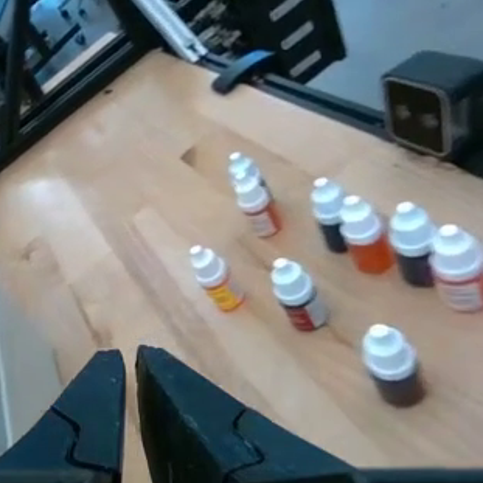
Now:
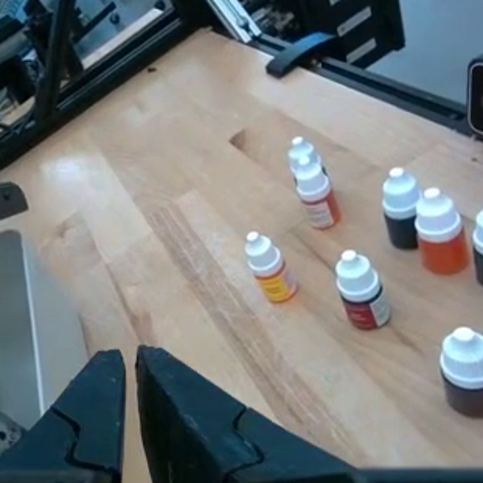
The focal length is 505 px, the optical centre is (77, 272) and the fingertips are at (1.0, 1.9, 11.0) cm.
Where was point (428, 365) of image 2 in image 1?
[361, 361]
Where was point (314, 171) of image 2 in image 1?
[251, 184]
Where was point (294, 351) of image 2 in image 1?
[243, 357]
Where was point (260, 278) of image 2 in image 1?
[207, 289]
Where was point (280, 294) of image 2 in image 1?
[228, 303]
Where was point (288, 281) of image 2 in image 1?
[234, 290]
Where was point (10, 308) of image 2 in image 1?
out of view
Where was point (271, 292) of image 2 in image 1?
[219, 302]
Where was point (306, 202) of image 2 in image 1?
[248, 213]
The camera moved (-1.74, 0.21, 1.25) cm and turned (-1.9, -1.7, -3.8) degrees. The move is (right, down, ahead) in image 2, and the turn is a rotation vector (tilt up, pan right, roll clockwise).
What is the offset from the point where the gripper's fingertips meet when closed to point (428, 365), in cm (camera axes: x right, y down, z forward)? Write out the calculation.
Same point in image 1: (361, 361)
Lens distortion: small
Without the rotation = (361, 361) rotated by (1.9, 1.7, 3.8) degrees = (373, 364)
Parallax in x = 373 − 428 = -55 px
Pixels from centre = 373 − 77 = 296 px
Depth = (focal length × move right − pixels from centre × move ahead) ÷ parallax = (505 × (-1.74) − 296 × 1.25) ÷ (-55) = (-878.7 − 370) ÷ (-55) = -1248.7 ÷ (-55) = 22.7 cm
Right of the camera ≈ 16.0 cm
Down from the camera ≈ 4.2 cm
Offset = (right, down, depth) − fingertips = (16.0, 4.2, 22.7) − (1.0, 1.9, 11.0) = (15.0, 2.3, 11.7) cm
Between the fingers? no
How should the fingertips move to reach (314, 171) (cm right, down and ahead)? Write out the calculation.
Same point in image 1: (251, 184)
Lens distortion: small
Without the rotation = (251, 184) rotated by (1.9, 1.7, 3.8) degrees = (275, 178)
Parallax in x = 275 − 314 = -39 px
Pixels from centre = 275 − 77 = 198 px
Depth = (focal length × move right − pixels from centre × move ahead) ÷ parallax = (505 × (-1.74) − 198 × 1.25) ÷ (-39) = (-878.7 − 247.5) ÷ (-39) = -1126.2 ÷ (-39) = 28.9 cm
Right of the camera = (x − centre x) × depth ÷ focal length = (314 − 77) × 28.9 ÷ 505 = 13.6 cm
Down from the camera = (y − centre y) × depth ÷ focal length = (171 − 272) × 28.9 ÷ 505 = -5.8 cm
Offset = (right, down, depth) − fingertips = (13.6, -5.8, 28.9) − (1.0, 1.9, 11.0) = (12.6, -7.7, 17.9) cm
Between the fingers? no
